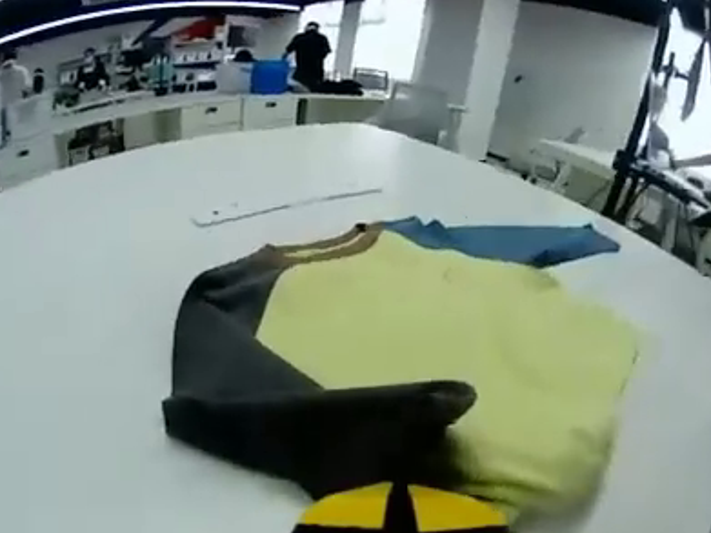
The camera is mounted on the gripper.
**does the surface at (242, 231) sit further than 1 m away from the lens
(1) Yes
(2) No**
2

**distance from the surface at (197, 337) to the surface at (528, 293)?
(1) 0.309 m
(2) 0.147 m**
1

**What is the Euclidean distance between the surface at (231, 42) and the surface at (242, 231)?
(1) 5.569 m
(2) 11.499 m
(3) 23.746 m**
1

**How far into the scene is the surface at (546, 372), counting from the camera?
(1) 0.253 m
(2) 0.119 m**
1

